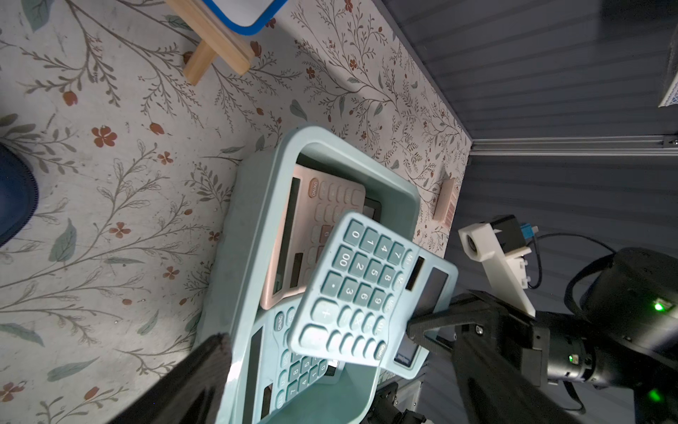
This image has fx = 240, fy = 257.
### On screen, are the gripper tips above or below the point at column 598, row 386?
above

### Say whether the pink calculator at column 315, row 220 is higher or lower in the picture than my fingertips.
higher

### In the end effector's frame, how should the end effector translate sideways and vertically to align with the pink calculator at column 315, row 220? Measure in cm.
left by 2.2, down by 2.7

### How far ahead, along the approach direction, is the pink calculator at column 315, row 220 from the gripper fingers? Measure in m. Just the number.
0.147

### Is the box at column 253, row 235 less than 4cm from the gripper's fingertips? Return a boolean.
false

